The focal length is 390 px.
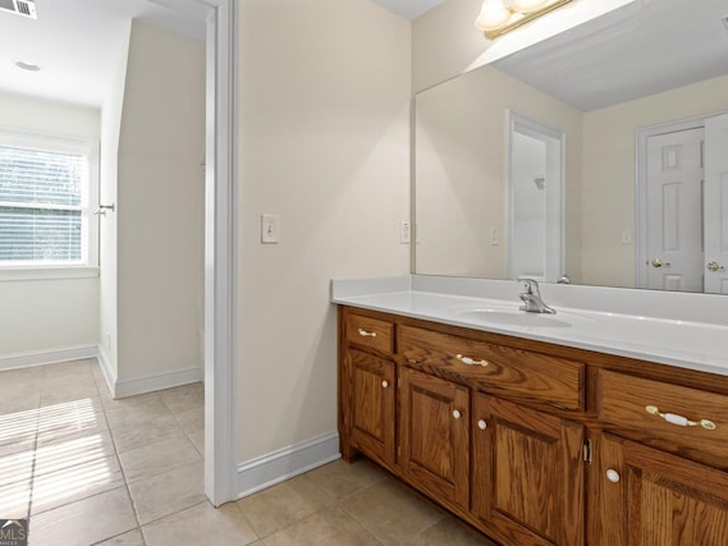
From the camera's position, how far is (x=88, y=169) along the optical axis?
150 inches

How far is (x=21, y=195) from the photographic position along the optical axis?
139 inches

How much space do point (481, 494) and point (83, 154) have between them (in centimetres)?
444

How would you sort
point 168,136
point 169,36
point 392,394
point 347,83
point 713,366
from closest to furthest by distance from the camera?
1. point 713,366
2. point 392,394
3. point 347,83
4. point 169,36
5. point 168,136

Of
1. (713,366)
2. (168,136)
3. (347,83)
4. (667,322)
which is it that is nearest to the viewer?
(713,366)

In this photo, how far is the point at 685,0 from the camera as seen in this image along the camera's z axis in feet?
4.43

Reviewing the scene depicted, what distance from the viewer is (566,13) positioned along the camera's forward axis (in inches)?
64.2

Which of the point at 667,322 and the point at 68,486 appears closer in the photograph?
the point at 667,322

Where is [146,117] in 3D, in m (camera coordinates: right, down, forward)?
(-1.51, -1.08, 2.67)

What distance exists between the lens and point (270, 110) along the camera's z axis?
169 centimetres

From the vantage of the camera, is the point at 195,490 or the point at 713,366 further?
the point at 195,490

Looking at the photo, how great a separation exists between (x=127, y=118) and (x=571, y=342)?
2919 millimetres

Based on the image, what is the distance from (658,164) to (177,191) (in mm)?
2989

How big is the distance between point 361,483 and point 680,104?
193cm

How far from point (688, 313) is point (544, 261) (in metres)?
0.55

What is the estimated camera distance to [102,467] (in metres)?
1.86

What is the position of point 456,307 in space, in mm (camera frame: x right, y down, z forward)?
(409, 154, 1750)

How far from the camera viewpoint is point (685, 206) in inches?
53.7

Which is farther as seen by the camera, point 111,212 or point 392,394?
point 111,212

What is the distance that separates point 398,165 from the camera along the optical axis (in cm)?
220

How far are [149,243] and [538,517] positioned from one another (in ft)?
9.59

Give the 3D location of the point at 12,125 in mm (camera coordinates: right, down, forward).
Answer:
(-3184, -1330, 3446)

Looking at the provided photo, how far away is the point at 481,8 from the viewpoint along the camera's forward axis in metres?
1.87
